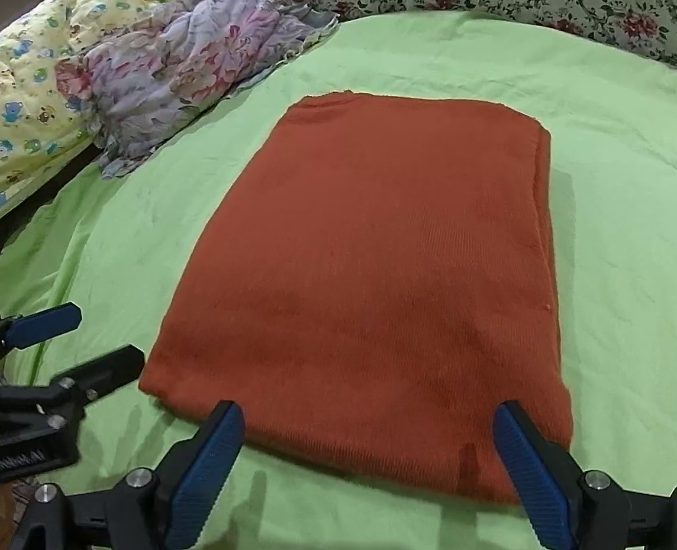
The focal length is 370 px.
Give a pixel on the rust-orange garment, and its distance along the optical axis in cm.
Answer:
(371, 283), 18.0 cm

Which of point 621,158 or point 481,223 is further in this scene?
point 621,158

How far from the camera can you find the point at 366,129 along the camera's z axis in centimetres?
27.7

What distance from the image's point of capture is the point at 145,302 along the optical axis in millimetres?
299

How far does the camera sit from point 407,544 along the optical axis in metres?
0.13

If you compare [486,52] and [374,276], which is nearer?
[374,276]

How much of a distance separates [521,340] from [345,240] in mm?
106

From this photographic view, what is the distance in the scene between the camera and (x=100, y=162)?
512 millimetres

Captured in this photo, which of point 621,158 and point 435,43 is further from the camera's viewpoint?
point 435,43

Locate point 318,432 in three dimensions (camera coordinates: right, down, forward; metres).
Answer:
(-0.010, 0.072, 0.157)

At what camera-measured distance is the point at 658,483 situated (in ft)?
0.35

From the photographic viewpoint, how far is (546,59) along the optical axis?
0.31 metres

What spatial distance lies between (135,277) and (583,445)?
0.39m

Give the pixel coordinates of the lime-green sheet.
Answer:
[667, 301]

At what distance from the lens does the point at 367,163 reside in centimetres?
24.4

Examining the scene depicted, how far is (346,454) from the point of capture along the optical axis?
149 mm

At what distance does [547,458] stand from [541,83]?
1.205 feet

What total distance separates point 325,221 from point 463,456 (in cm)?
14.9

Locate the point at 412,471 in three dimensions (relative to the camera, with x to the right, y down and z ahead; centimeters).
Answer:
(3.0, 8.3, 13.6)
